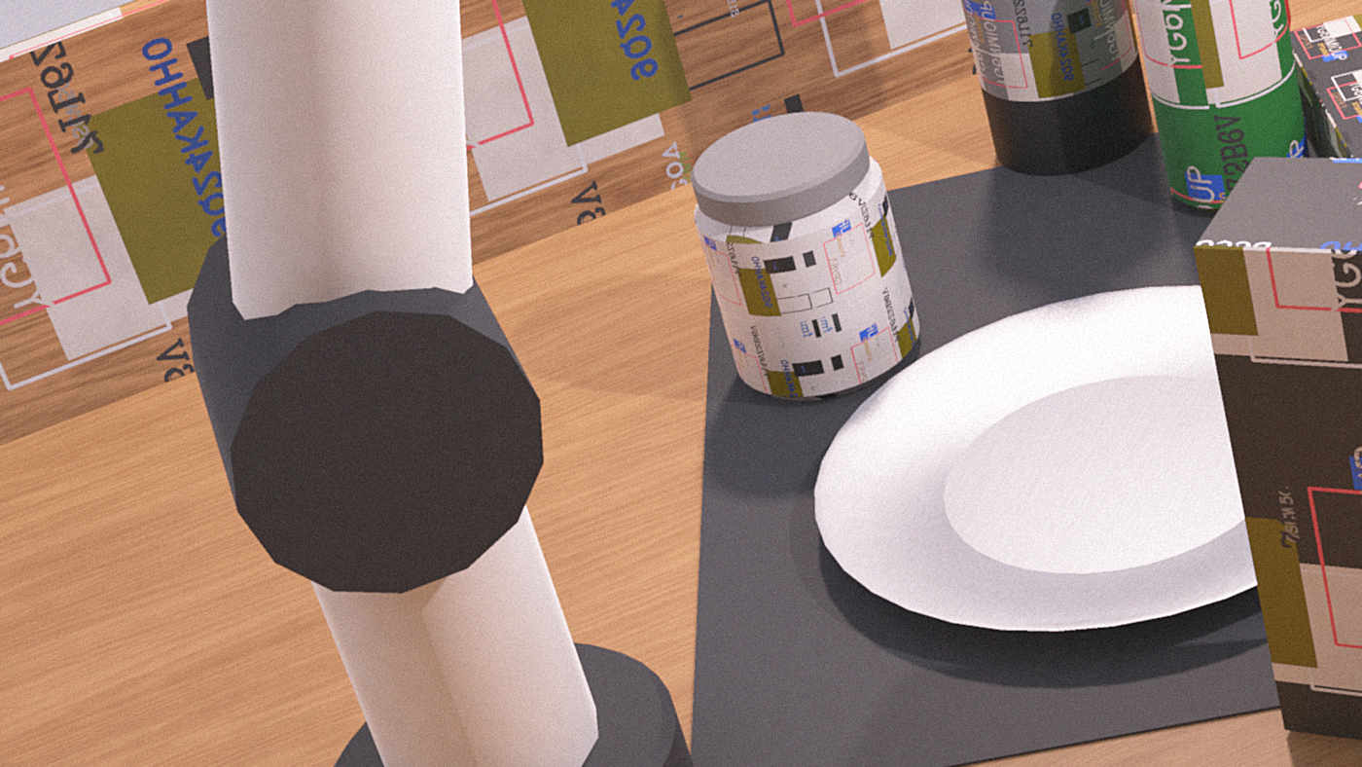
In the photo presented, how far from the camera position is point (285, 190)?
0.846 metres

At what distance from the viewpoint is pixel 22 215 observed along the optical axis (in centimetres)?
148.4

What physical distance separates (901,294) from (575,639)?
0.711 feet

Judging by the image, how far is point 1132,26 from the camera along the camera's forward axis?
1.310 m

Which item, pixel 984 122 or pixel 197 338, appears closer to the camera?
pixel 197 338

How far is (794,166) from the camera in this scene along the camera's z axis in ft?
3.826

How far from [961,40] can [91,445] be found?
561 mm

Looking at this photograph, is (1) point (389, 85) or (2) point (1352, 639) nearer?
(1) point (389, 85)

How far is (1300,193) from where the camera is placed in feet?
2.821

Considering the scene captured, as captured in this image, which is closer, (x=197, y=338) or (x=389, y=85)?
(x=389, y=85)

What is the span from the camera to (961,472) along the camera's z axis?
112.0cm

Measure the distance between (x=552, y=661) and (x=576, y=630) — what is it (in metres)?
0.154

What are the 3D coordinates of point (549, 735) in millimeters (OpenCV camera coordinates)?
(-45, 120, 954)

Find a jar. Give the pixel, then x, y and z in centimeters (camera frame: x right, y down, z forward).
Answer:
(804, 256), at (5.1, -5.2, 116.1)

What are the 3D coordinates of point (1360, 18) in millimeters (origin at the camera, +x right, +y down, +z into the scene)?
(310, -167, 1280)

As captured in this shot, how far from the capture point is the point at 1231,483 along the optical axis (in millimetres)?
1066

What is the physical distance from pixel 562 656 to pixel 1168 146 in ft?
1.419

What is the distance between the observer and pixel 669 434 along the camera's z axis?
1213 millimetres
